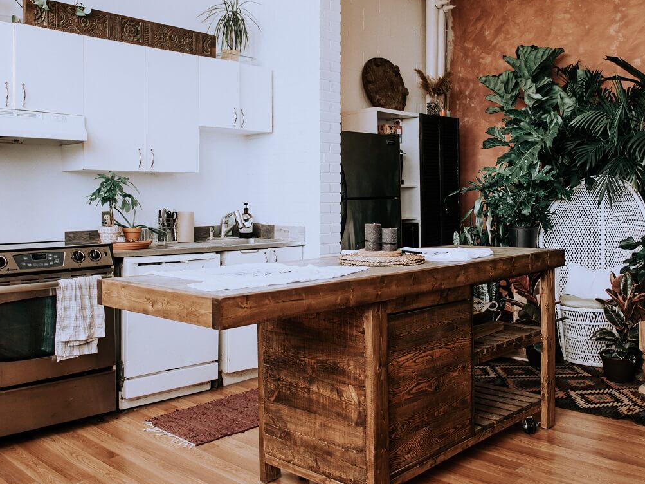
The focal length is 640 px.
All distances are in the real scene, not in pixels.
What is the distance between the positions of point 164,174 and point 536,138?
2.94m

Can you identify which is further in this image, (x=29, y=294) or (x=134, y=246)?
(x=134, y=246)

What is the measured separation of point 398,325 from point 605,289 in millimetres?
2759

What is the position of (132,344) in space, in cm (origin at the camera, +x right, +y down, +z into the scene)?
(-111, 60, 367)

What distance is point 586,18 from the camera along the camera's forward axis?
5776 millimetres

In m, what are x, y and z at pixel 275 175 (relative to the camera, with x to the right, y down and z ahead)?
(-0.36, -0.51, 4.86)

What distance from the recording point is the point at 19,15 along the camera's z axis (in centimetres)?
383

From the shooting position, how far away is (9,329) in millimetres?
3159

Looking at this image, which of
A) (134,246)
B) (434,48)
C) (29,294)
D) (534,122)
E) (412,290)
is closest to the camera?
(412,290)

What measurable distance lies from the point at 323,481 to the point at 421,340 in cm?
68

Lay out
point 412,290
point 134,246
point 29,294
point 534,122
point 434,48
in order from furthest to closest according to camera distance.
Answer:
1. point 434,48
2. point 534,122
3. point 134,246
4. point 29,294
5. point 412,290

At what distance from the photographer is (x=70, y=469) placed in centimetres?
287

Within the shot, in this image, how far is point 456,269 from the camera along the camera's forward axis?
8.89ft

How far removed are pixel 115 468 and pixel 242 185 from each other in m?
2.69

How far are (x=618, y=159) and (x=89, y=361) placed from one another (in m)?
3.96

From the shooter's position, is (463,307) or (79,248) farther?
(79,248)

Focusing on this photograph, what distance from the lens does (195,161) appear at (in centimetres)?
437

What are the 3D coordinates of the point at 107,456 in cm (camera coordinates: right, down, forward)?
(-103, 102, 302)

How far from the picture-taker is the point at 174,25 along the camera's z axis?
15.3ft

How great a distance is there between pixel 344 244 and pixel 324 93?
1.15 m

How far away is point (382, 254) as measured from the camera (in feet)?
8.86

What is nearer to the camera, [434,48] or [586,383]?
[586,383]

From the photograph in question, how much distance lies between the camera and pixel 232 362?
4.20 metres
